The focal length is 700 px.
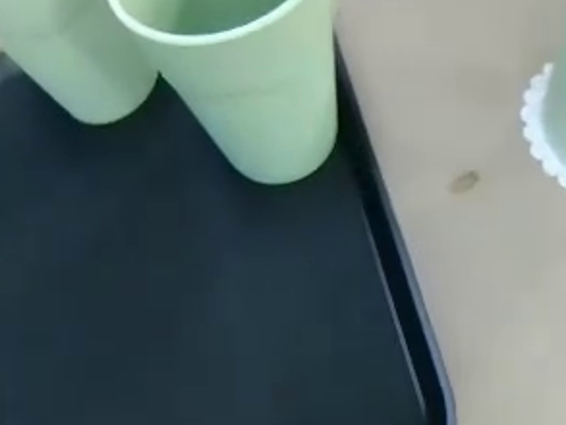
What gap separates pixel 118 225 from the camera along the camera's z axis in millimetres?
396

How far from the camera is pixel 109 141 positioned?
1.367 ft

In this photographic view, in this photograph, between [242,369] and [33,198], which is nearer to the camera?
[242,369]

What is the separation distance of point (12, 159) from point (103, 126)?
0.213 feet

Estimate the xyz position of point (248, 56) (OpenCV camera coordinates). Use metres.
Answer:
(-0.013, -0.056, 0.251)

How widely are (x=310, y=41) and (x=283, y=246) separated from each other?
137 mm

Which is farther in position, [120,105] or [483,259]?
[120,105]

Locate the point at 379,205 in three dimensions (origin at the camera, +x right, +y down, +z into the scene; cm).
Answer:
(5.0, -0.4, 36.3)

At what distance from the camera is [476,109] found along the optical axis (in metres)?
0.389

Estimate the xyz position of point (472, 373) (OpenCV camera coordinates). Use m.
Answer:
(0.095, 0.081, 0.338)

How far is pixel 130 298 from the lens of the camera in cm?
38.0

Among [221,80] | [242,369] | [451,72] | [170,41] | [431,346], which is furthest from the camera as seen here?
[451,72]

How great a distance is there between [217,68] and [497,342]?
0.198 metres

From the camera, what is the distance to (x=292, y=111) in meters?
0.310

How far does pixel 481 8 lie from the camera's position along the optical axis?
41.2 centimetres

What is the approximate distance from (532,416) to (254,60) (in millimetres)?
219

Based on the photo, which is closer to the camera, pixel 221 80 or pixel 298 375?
pixel 221 80

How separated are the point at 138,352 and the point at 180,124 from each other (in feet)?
0.441

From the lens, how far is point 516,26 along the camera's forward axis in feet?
1.327

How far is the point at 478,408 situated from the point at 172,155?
0.724ft

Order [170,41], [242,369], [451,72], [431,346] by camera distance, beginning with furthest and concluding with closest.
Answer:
1. [451,72]
2. [242,369]
3. [431,346]
4. [170,41]

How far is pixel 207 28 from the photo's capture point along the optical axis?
1.143ft

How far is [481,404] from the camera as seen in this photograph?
1.089ft
